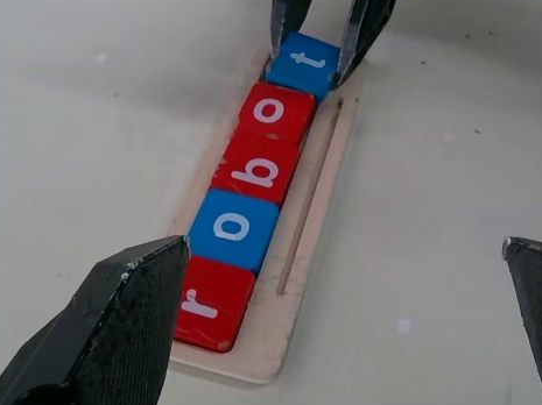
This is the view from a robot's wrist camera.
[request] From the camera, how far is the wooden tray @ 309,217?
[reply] Estimated at 18.9 cm.
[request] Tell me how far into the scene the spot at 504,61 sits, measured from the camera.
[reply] Close to 23.7 cm.
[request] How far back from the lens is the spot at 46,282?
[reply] Looks like 18.7 cm.
